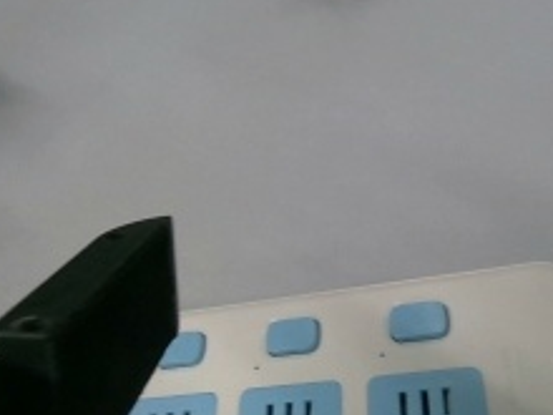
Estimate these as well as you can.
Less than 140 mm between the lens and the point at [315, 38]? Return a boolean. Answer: false
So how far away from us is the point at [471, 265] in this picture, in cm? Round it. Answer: 20 cm from the camera.
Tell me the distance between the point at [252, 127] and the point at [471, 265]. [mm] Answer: Roughly 138 mm.
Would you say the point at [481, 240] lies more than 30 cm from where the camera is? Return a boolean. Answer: false
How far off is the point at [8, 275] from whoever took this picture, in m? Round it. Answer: I'd say 0.30 m.
